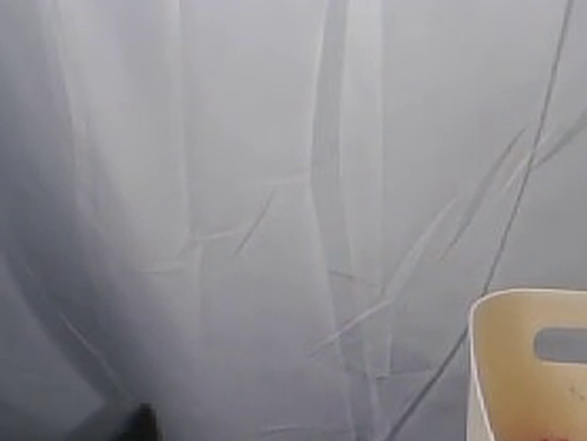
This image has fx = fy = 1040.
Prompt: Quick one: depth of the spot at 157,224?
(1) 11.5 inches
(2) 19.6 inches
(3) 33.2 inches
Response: 3

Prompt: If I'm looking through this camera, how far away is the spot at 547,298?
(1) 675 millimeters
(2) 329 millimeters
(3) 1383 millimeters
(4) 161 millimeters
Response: 1

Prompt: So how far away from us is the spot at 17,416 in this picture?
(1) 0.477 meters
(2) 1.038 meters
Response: 2

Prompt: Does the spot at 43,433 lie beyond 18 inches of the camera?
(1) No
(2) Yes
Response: 2

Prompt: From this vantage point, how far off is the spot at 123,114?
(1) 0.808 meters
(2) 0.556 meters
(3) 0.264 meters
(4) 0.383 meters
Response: 1

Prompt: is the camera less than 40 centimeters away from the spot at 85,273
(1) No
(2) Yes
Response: 1

